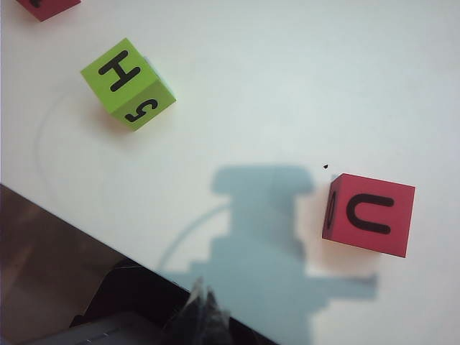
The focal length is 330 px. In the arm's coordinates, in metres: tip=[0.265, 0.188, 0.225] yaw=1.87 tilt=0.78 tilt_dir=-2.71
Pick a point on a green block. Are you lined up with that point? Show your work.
Green block: at (125, 83)
Where the gripper would land if it went straight down: (254, 264)
Gap right in the image ~ -0.106 m
Gap up in the image ~ 0.148 m
Image right, in the arm's axes = (cos(yaw), sin(yaw)) = (cos(1.87), sin(1.87)) = (-0.295, 0.956)
Image up, in the arm's axes = (-sin(yaw), cos(yaw)) = (-0.956, -0.295)
Move = gap right * image right + gap up * image up = -0.106 * (-0.295, 0.956) + 0.148 * (-0.956, -0.295) = (-0.110, -0.145) m
New position = tip + move = (0.265, 0.188) + (-0.110, -0.145) = (0.155, 0.043) m
Length of the move = sqrt((-0.110)**2 + (-0.145)**2) = 0.182 m
Lined up (within 0.02 m)? 0.182 >= 0.02, so no
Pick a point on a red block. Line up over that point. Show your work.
Red block: at (369, 210)
Where the gripper would land if it went straight down: (254, 264)
Gap right in the image ~ 0.085 m
Gap up in the image ~ 0.043 m
Image right, in the arm's axes = (cos(yaw), sin(yaw)) = (cos(1.87), sin(1.87)) = (-0.295, 0.956)
Image up, in the arm's axes = (-sin(yaw), cos(yaw)) = (-0.956, -0.295)
Move = gap right * image right + gap up * image up = 0.085 * (-0.295, 0.956) + 0.043 * (-0.956, -0.295) = (-0.066, 0.069) m
New position = tip + move = (0.265, 0.188) + (-0.066, 0.069) = (0.199, 0.257) m
Length of the move = sqrt((-0.066)**2 + 0.069**2) = 0.095 m
Already lined up (within 0.02 m)? 0.095 >= 0.02, so no
